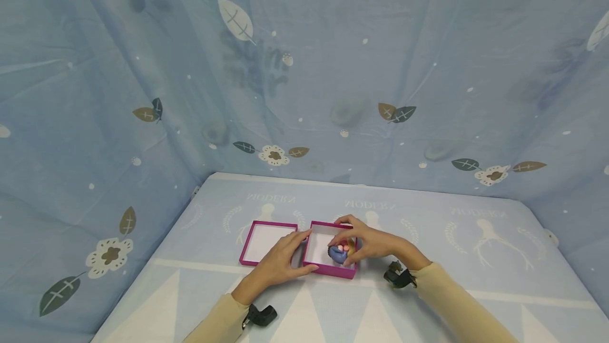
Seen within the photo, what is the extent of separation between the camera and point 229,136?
0.658 metres

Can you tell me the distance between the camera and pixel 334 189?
0.738 meters

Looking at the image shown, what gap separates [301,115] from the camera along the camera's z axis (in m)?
0.567

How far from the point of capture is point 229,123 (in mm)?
619

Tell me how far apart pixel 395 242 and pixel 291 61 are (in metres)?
0.460

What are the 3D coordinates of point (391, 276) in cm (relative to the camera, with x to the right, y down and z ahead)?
(17.3, 23.8, 46.0)

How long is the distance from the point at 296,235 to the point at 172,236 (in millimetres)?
350

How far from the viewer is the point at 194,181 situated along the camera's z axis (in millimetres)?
728

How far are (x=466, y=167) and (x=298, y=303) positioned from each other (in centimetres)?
58.2

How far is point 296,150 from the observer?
663 mm

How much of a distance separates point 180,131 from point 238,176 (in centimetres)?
23.7

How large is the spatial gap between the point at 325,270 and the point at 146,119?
56.6cm

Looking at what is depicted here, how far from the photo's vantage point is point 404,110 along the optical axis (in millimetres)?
517

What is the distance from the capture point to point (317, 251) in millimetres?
567

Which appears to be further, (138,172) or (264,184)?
(264,184)

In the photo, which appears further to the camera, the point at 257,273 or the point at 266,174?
the point at 266,174

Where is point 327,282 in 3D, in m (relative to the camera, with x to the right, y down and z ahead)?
(0.047, 0.279, 0.512)

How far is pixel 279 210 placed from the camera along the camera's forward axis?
66.4cm

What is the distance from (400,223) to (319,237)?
231 mm

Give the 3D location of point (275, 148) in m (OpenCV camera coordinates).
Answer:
(-0.094, -0.078, 0.669)

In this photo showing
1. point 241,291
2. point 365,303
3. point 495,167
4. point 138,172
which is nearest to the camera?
point 241,291

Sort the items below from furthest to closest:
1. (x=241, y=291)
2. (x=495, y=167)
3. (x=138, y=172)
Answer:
(x=495, y=167)
(x=138, y=172)
(x=241, y=291)

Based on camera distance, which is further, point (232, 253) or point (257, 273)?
point (232, 253)
